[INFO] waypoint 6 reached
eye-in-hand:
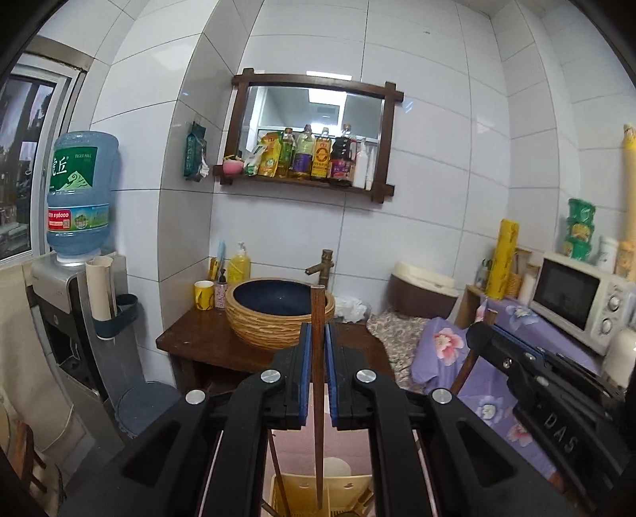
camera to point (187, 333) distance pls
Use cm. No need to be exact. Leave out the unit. 73
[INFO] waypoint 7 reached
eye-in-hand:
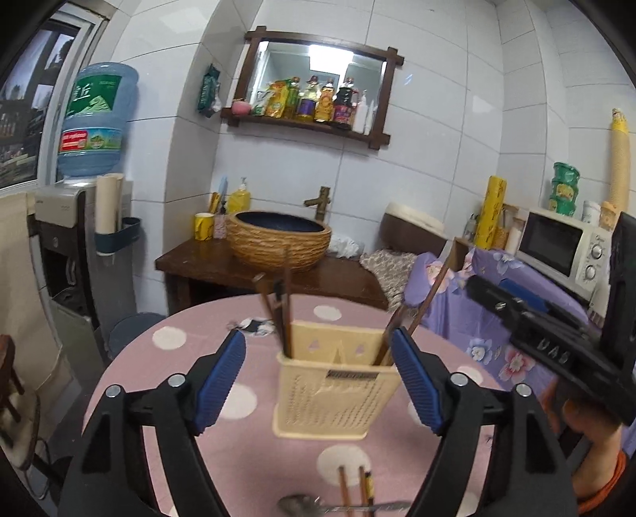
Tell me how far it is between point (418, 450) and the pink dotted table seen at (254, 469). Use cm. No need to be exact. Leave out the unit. 23
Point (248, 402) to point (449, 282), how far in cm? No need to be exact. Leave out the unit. 70
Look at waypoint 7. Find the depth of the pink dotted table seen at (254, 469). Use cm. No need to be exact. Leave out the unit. 21
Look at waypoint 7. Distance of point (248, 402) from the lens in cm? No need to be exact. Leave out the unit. 31
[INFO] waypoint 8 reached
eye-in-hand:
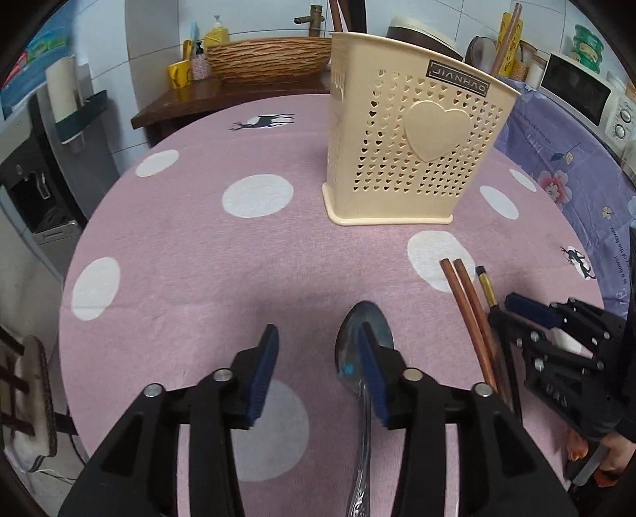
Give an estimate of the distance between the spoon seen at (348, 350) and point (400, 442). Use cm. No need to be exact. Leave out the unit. 7
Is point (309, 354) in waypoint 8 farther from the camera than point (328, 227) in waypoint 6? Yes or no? no
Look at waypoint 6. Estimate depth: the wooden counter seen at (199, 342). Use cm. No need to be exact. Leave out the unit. 70
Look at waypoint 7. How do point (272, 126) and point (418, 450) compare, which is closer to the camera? point (418, 450)
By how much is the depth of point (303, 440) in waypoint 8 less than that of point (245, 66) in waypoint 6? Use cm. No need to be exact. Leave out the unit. 72
